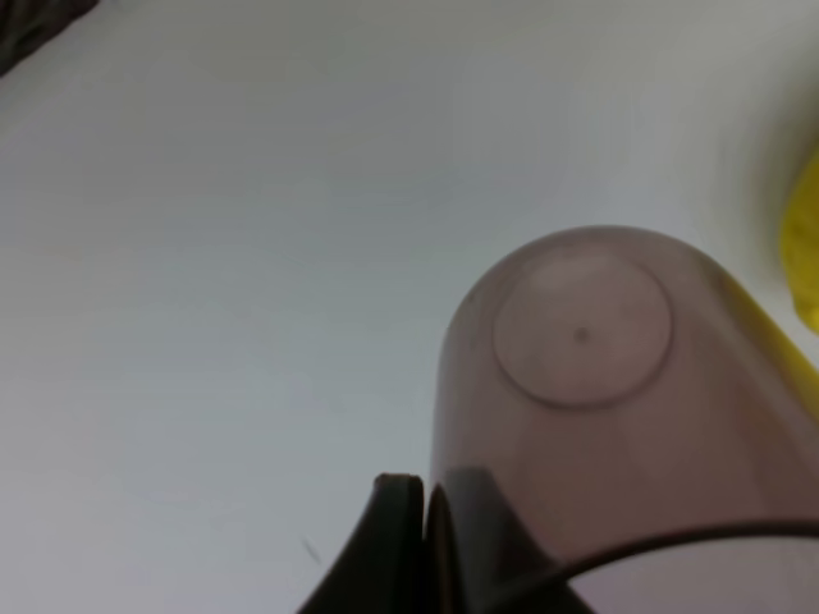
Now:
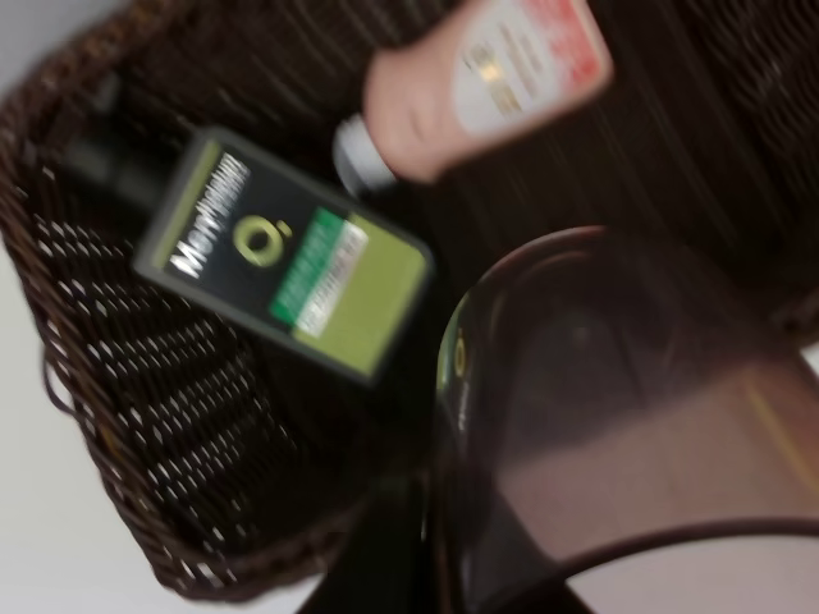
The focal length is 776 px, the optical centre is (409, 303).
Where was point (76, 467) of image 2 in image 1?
out of view
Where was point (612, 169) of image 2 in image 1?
out of view
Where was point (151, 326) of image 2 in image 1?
out of view
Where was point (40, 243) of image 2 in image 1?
out of view
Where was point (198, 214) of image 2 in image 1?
out of view
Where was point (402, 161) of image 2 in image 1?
out of view
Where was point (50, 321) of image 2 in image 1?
out of view
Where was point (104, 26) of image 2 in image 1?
out of view
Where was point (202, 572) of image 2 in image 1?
out of view
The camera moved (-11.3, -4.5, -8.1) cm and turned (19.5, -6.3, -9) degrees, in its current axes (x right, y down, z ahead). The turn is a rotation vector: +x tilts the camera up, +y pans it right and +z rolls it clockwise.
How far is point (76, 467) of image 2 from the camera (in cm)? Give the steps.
Match in image 1: out of view, so can't triangulate
Depth by eye ≈ 38.3 cm
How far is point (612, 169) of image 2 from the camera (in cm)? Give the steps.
Match in image 1: out of view, so can't triangulate
Depth by eye ≈ 31.7 cm
